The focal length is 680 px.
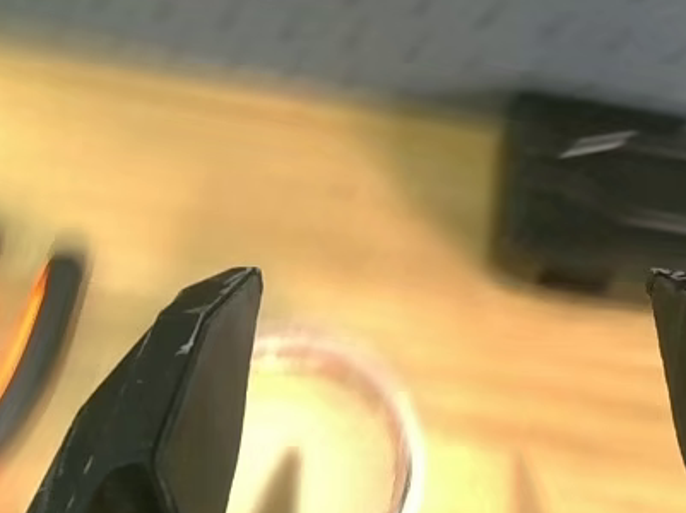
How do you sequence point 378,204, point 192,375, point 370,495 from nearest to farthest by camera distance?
point 192,375
point 370,495
point 378,204

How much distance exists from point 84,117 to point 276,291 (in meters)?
0.111

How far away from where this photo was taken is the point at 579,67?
0.845ft

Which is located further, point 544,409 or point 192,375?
point 544,409

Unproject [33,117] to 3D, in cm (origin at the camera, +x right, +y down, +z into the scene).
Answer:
(-12.6, -5.7, 28.8)

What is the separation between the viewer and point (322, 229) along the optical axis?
0.272 metres

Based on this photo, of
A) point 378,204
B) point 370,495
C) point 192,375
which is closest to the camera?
point 192,375

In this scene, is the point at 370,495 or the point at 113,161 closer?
the point at 370,495

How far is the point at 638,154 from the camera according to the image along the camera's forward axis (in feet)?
0.834

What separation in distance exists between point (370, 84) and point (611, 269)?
0.415 feet

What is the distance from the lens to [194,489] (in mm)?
90

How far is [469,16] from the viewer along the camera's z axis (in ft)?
0.807

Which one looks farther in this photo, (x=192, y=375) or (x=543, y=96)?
(x=543, y=96)

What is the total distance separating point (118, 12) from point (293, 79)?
0.074 meters

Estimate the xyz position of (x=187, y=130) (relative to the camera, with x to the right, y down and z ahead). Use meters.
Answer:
(-0.064, -0.052, 0.288)

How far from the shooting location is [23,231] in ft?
0.875

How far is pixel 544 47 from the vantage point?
25.2 centimetres

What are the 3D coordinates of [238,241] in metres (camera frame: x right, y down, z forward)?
(-0.040, -0.006, 0.268)

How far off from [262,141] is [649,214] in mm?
157

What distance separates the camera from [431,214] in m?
0.277

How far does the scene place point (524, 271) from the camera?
251 millimetres

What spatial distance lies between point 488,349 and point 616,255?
0.059 metres

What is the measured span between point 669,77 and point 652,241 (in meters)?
0.067
